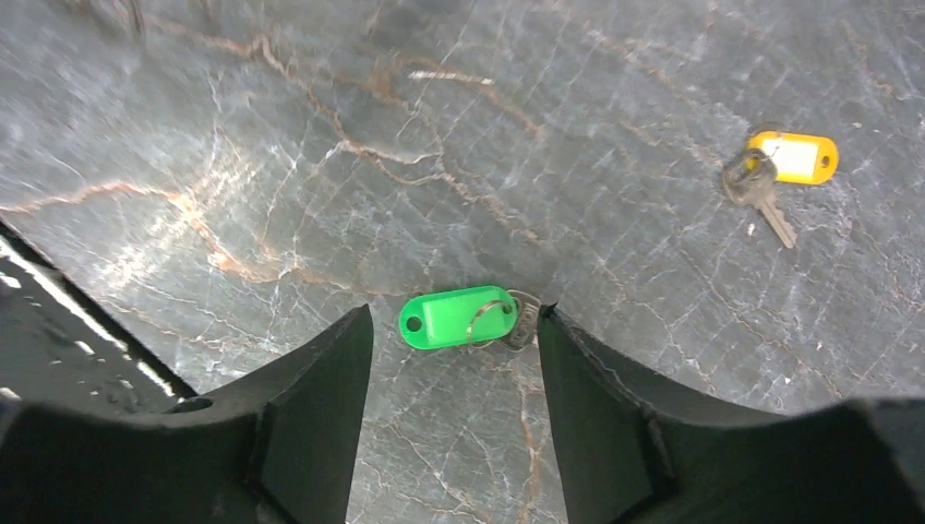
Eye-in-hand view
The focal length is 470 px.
Were this image turned on its side counterclockwise, would the yellow key located at (804, 153) be shown below or above the green key located at (457, 317)? above
Moving leftward in the image from the green key located at (457, 317), is the gripper heading toward or away from the yellow key located at (804, 153)? away from
Does a band rising from the image's bottom edge touch the green key located at (457, 317) before it touches the yellow key located at (804, 153)? yes
